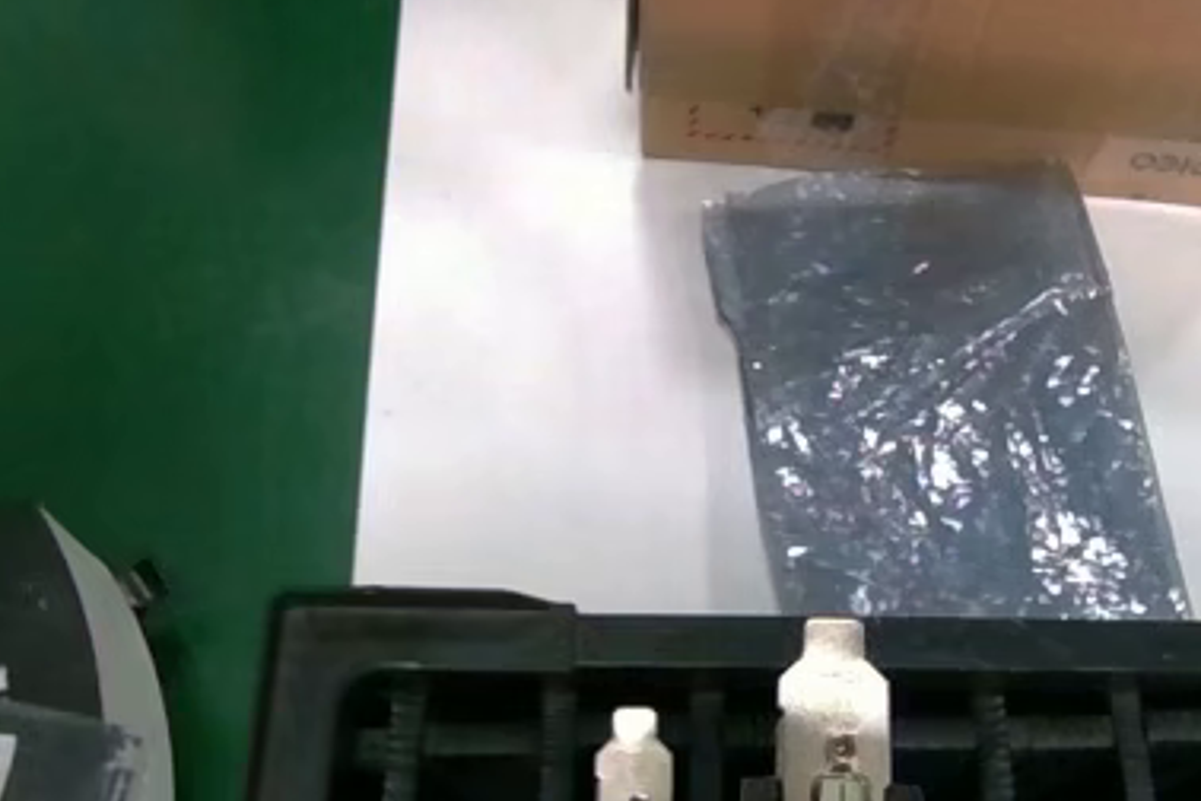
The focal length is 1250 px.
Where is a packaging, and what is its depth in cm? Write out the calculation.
Location: (951, 452)
Edges: (751, 445), (1128, 369)
Span in pixels = √((1128 − 751)² + (445 − 369)²) = 385 px
True span ≈ 16.3 cm
Depth = focal length × true span / span in pixels = 1250 × 16.3 / 385 = 52.9 cm
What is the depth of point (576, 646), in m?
0.319
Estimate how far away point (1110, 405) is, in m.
0.516
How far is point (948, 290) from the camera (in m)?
0.536
